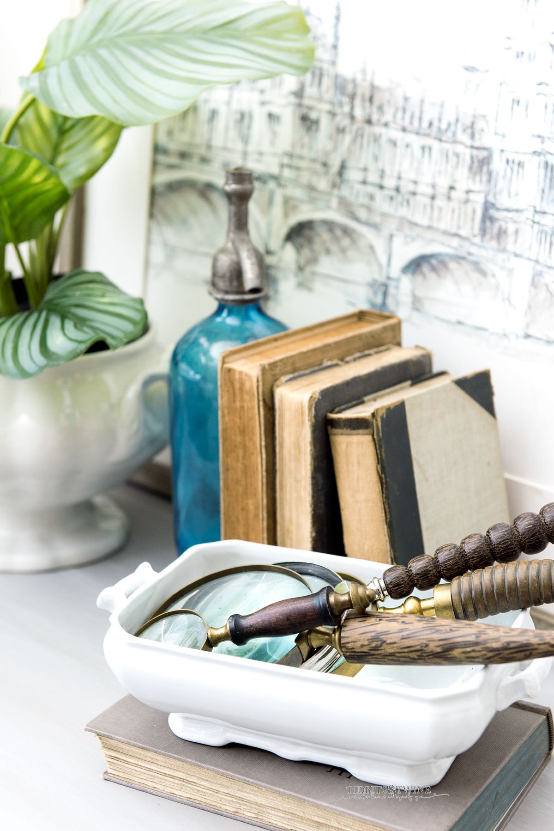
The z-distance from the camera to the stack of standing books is 0.930 meters.
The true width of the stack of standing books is 0.205 meters.
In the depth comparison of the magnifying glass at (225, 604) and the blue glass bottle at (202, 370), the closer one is the magnifying glass.
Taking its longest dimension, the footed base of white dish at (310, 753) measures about 0.164 meters.
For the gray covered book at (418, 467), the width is 0.135 meters.
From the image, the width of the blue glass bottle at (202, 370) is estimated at 0.089 meters.
